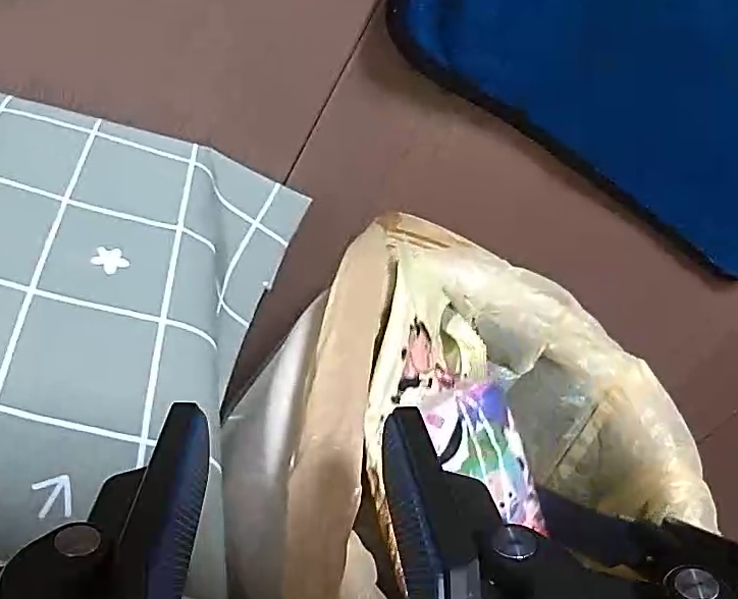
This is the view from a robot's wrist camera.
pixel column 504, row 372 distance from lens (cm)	31.0
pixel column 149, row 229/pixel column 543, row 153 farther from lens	pixel column 543, row 153
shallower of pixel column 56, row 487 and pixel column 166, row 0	pixel column 56, row 487
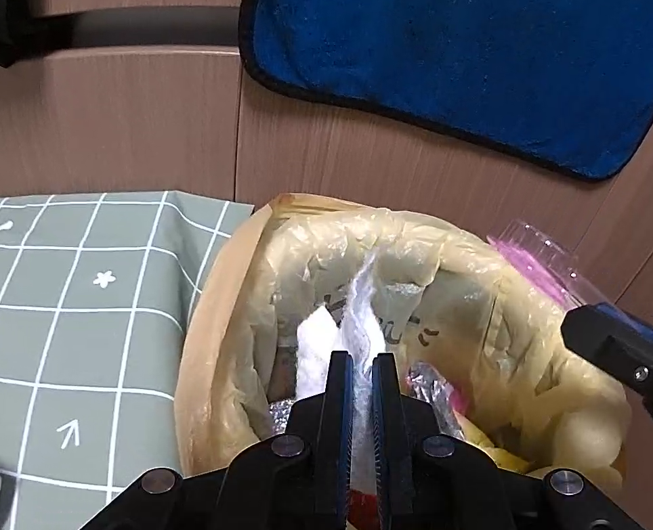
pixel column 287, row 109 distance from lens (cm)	26.4
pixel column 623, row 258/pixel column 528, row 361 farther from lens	pixel column 623, row 258
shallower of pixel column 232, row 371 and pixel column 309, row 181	pixel column 232, row 371
